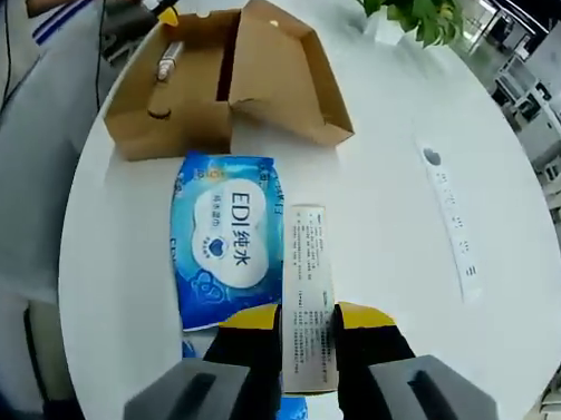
Is the white printed strip at column 308, row 284 more than 4 cm wide, edge to edge? True or false?
=> False
Tell me the distance between the camera and the white printed strip at column 308, row 284. Measure in cm.
=> 12.0
Could you work out the distance between the white printed strip at column 308, row 284 and the white power strip at column 450, row 223 (cm)?
=> 30.6
